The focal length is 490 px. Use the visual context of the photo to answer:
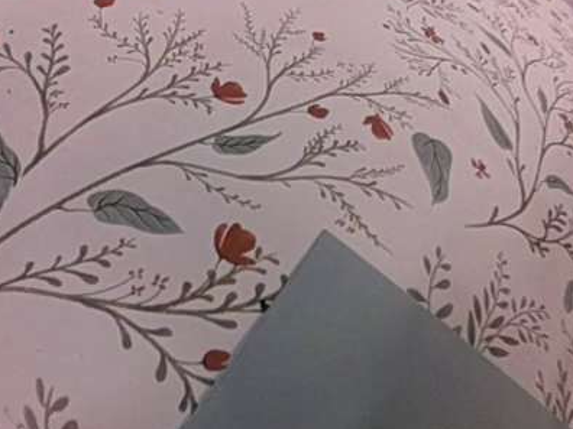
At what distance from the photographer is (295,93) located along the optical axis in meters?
0.163

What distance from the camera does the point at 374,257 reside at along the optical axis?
0.456 ft

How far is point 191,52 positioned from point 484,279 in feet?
0.400

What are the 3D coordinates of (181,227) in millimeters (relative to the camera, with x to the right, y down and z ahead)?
(-25, 3, 118)

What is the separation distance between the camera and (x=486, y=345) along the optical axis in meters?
0.141

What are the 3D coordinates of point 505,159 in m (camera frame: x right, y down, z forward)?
(0.096, -0.025, 0.202)

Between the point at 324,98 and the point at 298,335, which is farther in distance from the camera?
the point at 324,98

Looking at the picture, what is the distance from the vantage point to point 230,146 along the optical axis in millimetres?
138

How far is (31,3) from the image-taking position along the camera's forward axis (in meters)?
0.136

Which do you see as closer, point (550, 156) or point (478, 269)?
point (478, 269)

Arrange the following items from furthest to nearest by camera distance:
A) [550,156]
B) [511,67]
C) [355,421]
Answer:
1. [511,67]
2. [550,156]
3. [355,421]

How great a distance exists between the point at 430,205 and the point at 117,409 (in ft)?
0.386

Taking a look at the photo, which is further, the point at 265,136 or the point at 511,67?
the point at 511,67

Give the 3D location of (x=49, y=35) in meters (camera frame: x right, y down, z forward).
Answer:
(-0.072, -0.055, 0.132)

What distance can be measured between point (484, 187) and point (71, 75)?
5.95 inches

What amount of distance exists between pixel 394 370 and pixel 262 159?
0.226 feet

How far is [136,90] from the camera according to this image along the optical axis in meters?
0.135

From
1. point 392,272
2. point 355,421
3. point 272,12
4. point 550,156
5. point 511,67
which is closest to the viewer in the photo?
point 355,421

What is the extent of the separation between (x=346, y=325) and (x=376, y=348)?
1.0 centimetres

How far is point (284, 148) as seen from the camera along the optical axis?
0.147 m

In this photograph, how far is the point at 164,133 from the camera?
0.131 metres

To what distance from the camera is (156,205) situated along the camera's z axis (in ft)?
0.389

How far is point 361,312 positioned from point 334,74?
9.3cm
